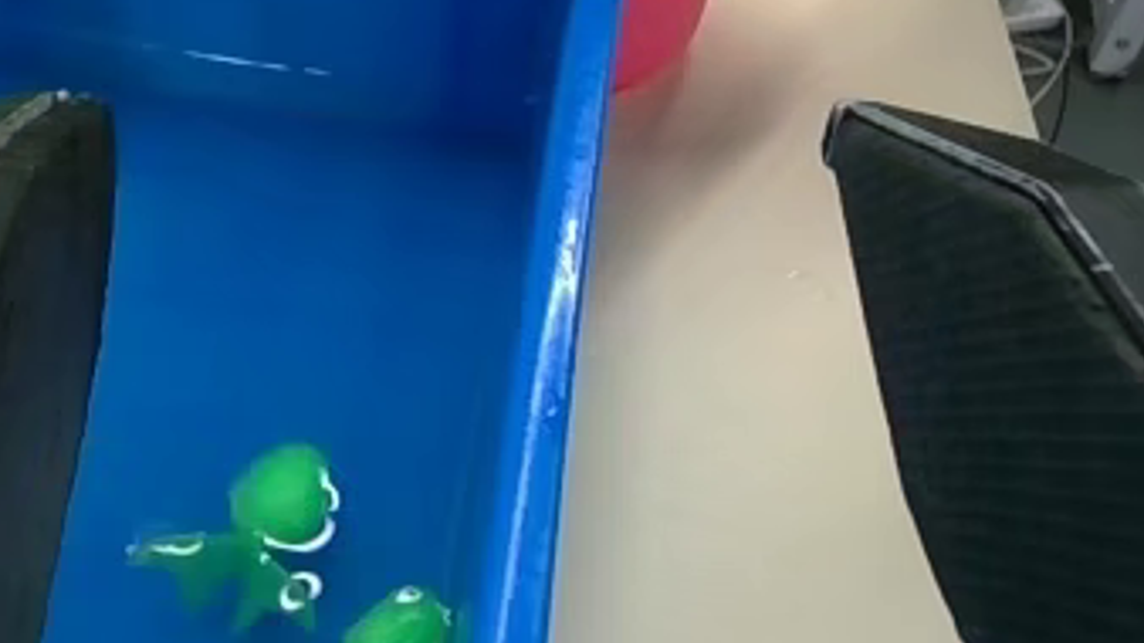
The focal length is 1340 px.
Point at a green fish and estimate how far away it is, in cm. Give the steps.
Pixel: (282, 495)
Opposite edges: (196, 604), (340, 503)
Size in pixels = √((340 − 196)² + (604 − 503)²) = 176 px
True size ≈ 3.3 cm
Distance from the camera = focal length × true size ÷ size in pixels = 1340 × 3.3 ÷ 176 = 25.1 cm
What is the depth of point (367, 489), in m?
0.26
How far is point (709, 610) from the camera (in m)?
0.26
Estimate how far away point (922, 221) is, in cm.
8.2
